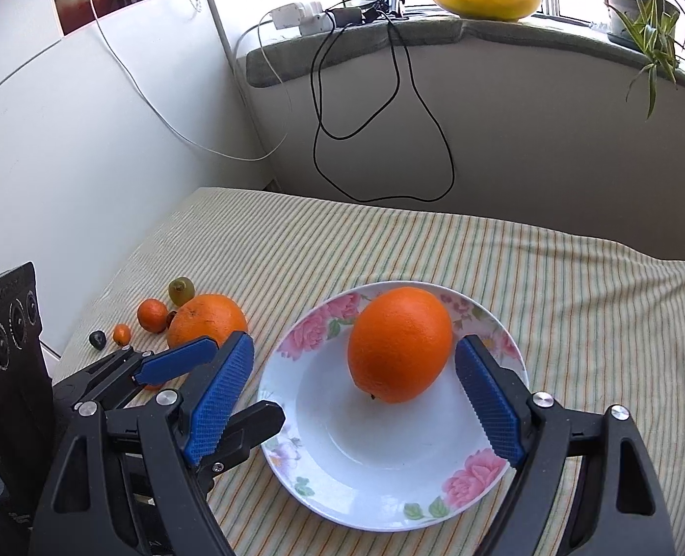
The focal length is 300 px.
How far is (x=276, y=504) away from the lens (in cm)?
16.6

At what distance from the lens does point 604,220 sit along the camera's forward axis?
0.379 meters

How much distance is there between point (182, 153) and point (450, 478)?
0.606m

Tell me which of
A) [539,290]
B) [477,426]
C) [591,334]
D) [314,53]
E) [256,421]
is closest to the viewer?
[256,421]

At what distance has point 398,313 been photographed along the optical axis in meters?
0.172

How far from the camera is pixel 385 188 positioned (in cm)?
56.9

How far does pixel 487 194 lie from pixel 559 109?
0.691 feet

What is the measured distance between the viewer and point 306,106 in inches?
19.45

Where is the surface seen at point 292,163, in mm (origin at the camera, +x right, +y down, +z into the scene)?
(-112, -251, 626)

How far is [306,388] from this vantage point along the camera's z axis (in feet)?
0.690

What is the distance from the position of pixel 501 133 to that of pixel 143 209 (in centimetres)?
60.9

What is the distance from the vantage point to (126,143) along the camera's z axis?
0.370 meters

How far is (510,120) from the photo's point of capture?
0.357 m

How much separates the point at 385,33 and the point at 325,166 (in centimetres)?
30.5

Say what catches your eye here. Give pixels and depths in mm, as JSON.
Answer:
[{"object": "bowl", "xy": [350, 457], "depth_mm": 178}, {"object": "orange", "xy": [399, 344], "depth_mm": 167}, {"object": "cloth", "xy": [570, 300], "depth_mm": 208}]

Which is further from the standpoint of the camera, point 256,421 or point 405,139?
point 405,139

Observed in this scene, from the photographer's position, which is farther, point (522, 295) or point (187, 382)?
point (522, 295)

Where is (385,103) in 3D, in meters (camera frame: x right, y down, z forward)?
(0.069, -0.282, 0.428)
